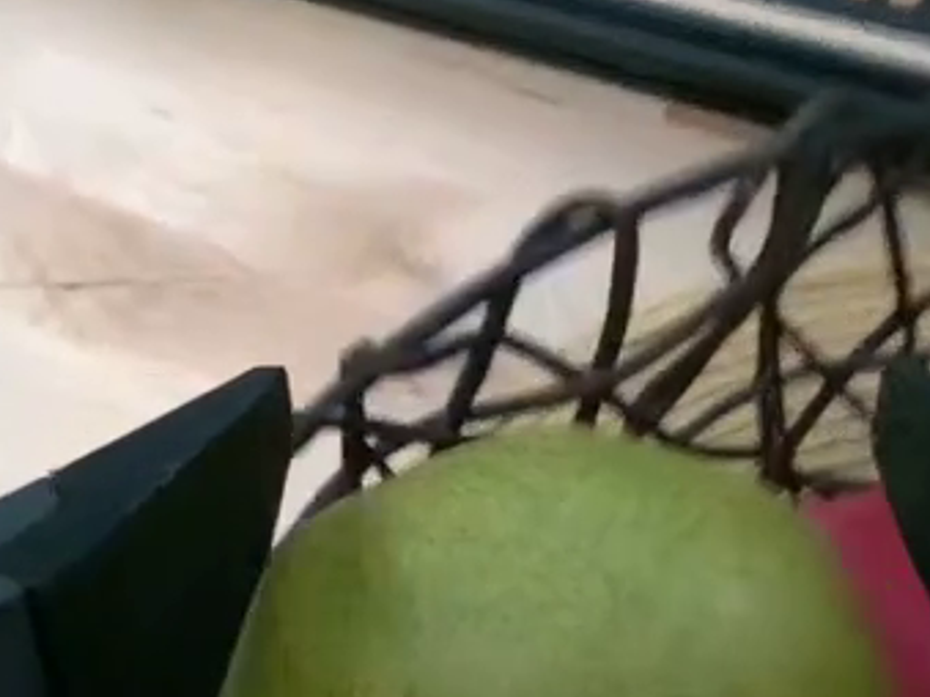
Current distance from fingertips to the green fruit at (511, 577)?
2.5 cm

